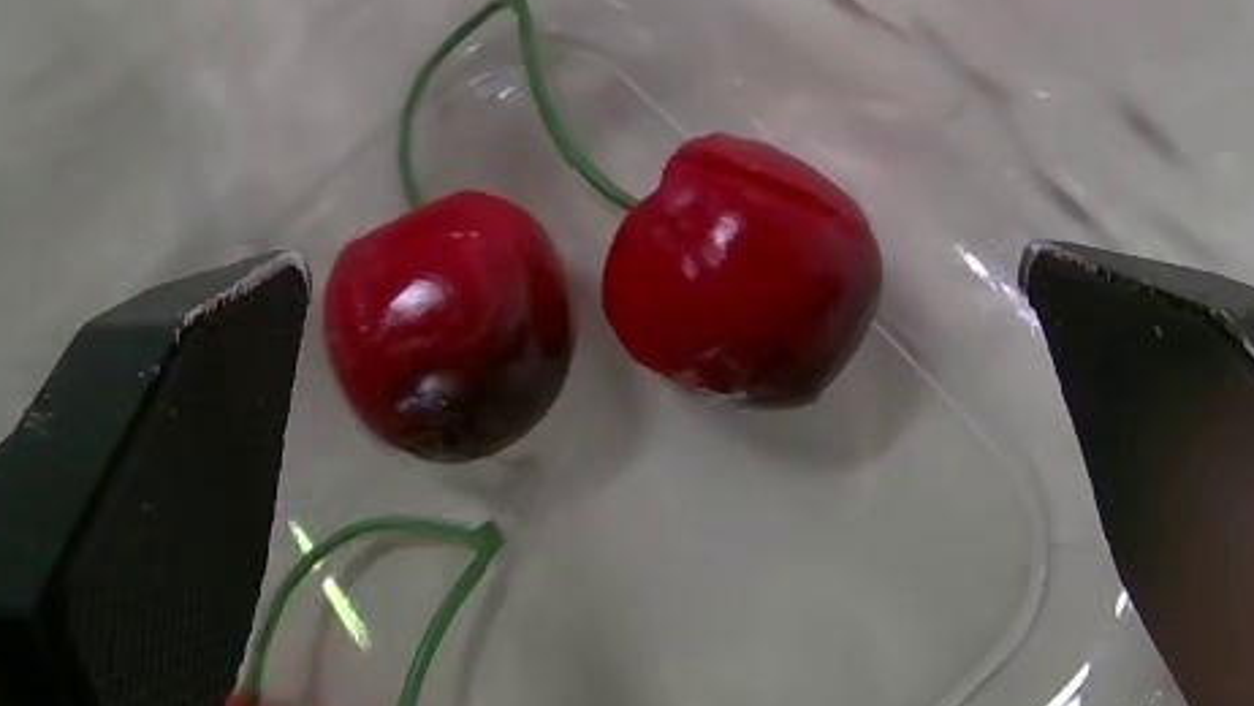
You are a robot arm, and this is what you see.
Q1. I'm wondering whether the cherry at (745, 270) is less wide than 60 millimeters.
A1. Yes.

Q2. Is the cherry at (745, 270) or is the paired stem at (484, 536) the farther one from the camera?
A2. paired stem

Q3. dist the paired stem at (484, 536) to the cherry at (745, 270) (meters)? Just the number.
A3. 0.050

